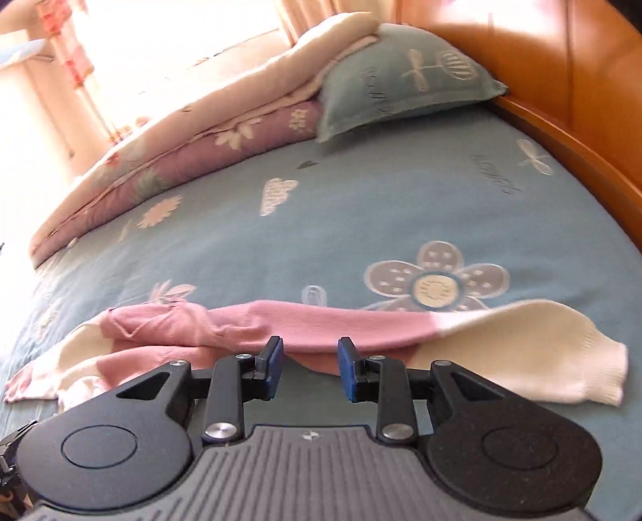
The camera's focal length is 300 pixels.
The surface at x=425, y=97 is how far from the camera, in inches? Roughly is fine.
Approximately 20 in.
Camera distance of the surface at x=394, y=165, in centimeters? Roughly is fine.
Approximately 48 cm.
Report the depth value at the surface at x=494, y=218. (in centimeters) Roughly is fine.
Approximately 33 cm.
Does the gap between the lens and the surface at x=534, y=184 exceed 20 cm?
Yes.
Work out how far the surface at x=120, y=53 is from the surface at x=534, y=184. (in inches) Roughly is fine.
Approximately 117 in.
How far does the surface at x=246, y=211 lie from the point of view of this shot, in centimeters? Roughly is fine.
Approximately 55 cm.
